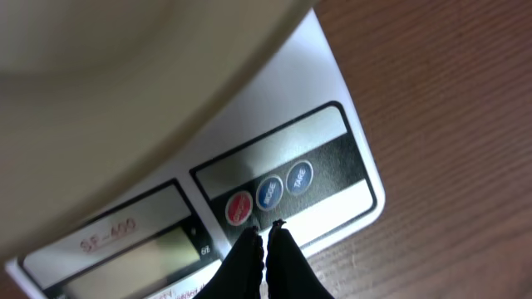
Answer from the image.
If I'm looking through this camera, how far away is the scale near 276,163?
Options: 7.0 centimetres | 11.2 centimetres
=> 11.2 centimetres
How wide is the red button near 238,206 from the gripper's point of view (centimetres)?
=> 1.1 centimetres
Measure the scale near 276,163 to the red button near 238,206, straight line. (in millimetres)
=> 24 millimetres
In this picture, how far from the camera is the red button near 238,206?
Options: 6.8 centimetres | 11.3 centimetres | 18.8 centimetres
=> 11.3 centimetres
